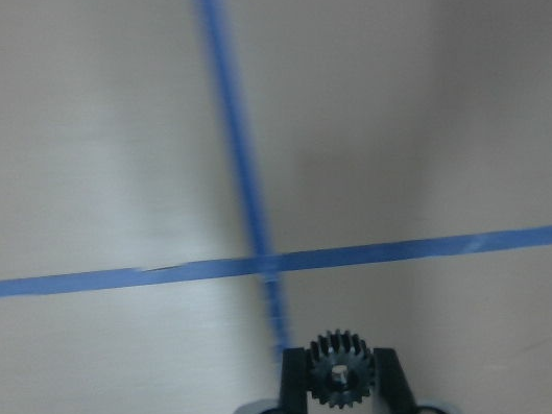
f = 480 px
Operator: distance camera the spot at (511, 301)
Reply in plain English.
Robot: Approximately 21.6 cm.
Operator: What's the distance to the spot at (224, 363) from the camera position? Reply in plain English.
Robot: It's 23.2 cm away.
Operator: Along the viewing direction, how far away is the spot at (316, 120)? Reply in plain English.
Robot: Somewhere near 19.6 cm.
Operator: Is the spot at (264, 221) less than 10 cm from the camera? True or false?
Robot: false
